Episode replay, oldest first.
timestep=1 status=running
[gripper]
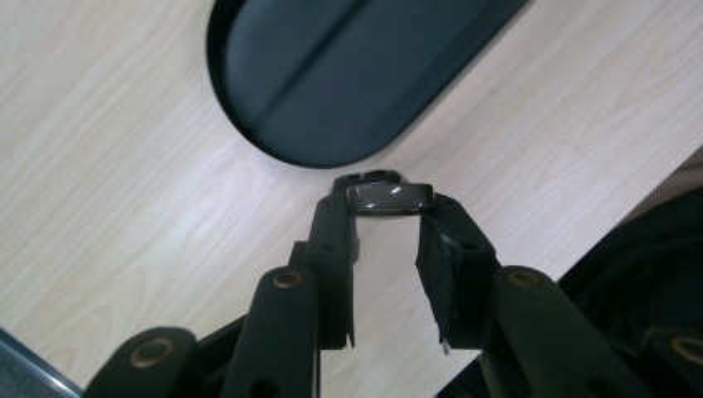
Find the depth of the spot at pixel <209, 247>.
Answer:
284 mm
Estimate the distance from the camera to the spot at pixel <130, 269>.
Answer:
284 mm
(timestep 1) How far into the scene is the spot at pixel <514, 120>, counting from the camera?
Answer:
278 mm
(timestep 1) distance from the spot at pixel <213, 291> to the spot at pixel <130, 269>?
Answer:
67 mm
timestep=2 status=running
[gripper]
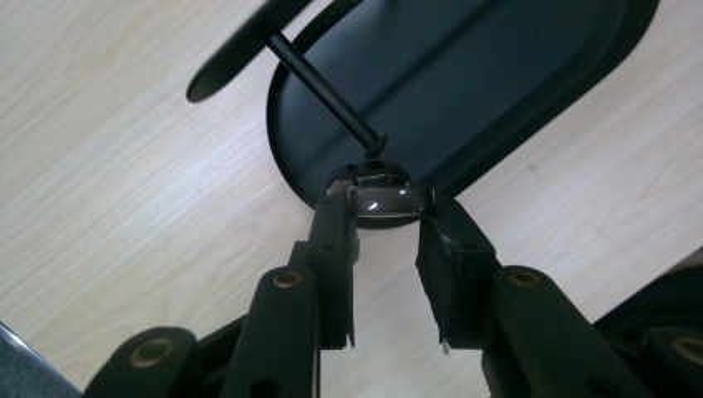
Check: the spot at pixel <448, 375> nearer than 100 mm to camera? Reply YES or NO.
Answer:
NO
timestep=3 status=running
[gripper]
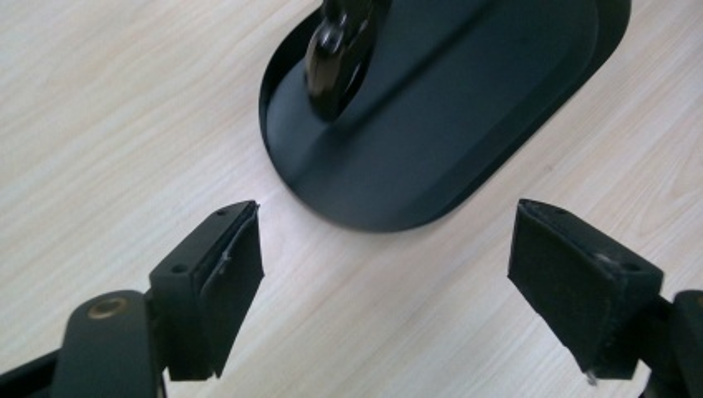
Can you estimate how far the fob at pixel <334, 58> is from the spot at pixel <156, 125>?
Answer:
137 mm
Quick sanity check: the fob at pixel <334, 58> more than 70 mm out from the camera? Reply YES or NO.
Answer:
YES
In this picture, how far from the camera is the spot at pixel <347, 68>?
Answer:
189 mm
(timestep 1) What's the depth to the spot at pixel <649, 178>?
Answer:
288 mm
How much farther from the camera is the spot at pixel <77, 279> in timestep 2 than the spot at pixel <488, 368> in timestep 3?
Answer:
43 mm
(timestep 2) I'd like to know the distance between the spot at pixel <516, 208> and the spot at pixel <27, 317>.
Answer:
399 mm
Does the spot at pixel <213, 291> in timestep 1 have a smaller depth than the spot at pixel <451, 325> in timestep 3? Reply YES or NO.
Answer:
NO
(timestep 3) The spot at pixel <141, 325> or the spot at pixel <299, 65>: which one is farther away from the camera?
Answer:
The spot at pixel <299, 65>
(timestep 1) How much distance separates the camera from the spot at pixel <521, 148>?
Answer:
281 mm
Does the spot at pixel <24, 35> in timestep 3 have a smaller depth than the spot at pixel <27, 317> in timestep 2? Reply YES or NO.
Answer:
YES
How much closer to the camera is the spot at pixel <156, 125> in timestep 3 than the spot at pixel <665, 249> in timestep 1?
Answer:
93 mm
